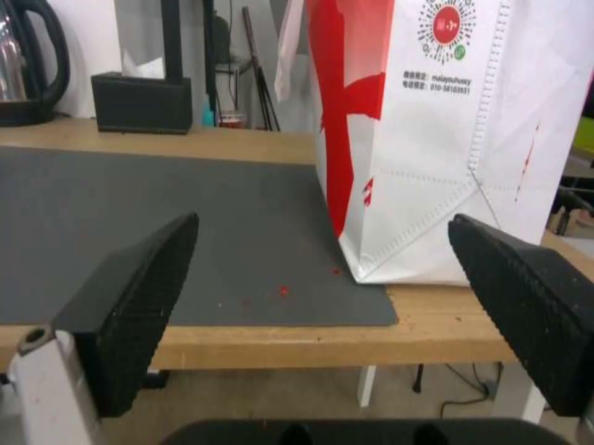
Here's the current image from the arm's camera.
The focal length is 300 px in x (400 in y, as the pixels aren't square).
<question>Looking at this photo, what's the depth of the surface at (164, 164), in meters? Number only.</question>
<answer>0.566</answer>
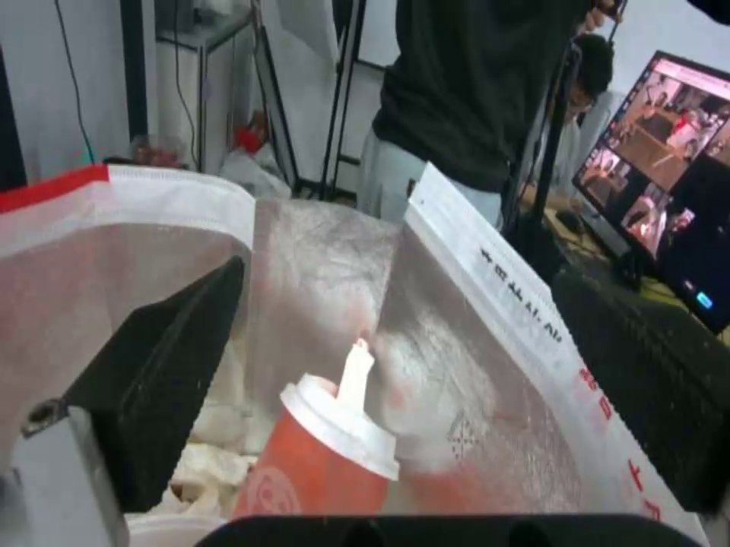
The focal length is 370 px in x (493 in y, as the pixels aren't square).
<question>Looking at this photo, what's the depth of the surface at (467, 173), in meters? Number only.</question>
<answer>0.785</answer>
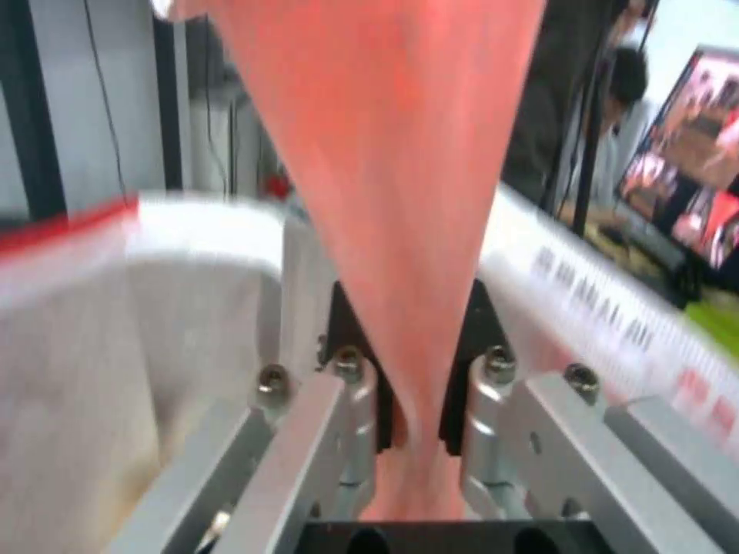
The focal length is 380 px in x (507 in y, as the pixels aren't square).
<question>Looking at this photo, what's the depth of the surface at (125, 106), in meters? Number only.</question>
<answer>0.901</answer>
